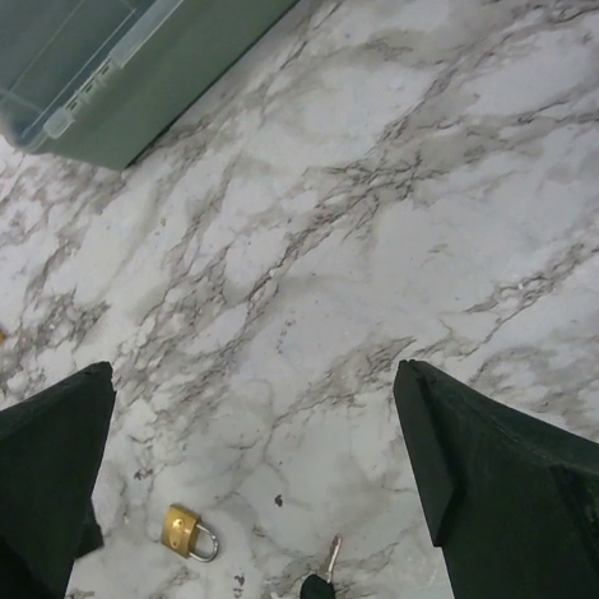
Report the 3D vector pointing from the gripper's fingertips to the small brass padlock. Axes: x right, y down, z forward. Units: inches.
(-3.1, 6.8, 11.2)

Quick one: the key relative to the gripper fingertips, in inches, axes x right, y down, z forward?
(1.4, 7.7, 9.0)

